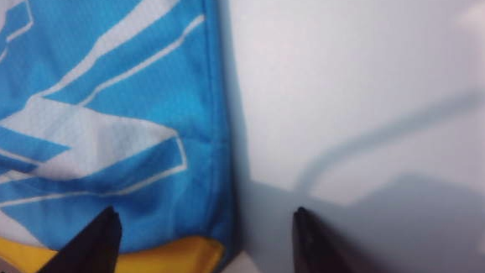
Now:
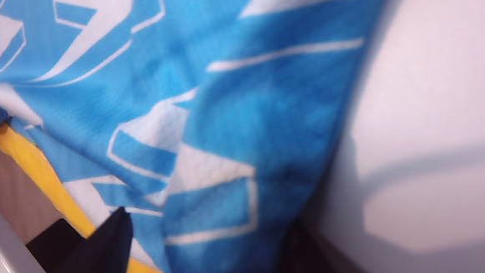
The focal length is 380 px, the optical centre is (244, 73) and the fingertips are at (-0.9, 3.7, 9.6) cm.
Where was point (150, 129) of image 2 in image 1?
[23, 120]
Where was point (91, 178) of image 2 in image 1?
out of view
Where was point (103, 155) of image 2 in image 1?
out of view
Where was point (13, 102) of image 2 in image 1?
out of view
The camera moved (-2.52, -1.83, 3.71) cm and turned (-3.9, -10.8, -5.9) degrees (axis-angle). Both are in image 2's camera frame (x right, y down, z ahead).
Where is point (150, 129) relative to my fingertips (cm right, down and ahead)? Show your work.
Same point in image 1: (23, 120)
Lens distortion: small
Without the rotation = (23, 120) rotated by (3.9, 10.8, 5.9) degrees = (109, 74)
Shift in y = 74 - 129 = -55 px
Pixels from centre = 74 - 73 = 1 px
Depth = (focal length · move down - pixels from centre · move ahead) / shift = (380 · (-1.83) - 1 · 3.71) / (-55) = (-695.4 - 3.71) / (-55) = -699.11 / (-55) = 12.7 cm
Right of the camera = (x - centre x) · depth / focal length = (150 - 244) · 12.7 / 380 = -3.1 cm
Down from the camera = (y - centre y) · depth / focal length = (129 - 73) · 12.7 / 380 = 1.9 cm
Offset = (right, down, depth) - fingertips = (-3.1, 1.9, 12.7) - (-0.9, 3.7, 9.6) = (-2.2, -1.8, 3.1) cm
Between the fingers? no
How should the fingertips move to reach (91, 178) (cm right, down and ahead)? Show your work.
Same point in image 1: out of view, so can't triangulate
Depth ≈ 17.2 cm
Right of the camera = (x - centre x) · depth / focal length = (91 - 244) · 17.2 / 380 = -6.9 cm
Down from the camera = (y - centre y) · depth / focal length = (178 - 73) · 17.2 / 380 = 4.8 cm
Offset = (right, down, depth) - fingertips = (-6.9, 4.8, 17.2) - (-0.9, 3.7, 9.6) = (-6.0, 1.1, 7.6) cm
Between the fingers? no
